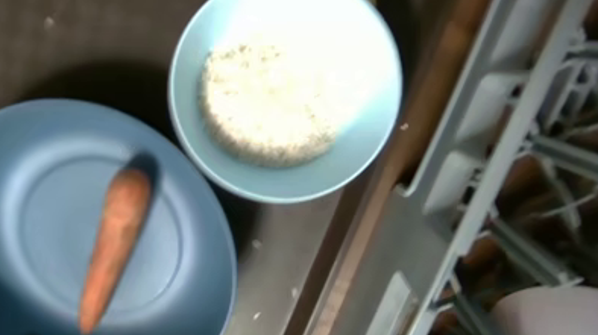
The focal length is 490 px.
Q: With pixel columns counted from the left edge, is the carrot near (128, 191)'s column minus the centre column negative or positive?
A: negative
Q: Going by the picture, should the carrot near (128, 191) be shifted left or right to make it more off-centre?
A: left
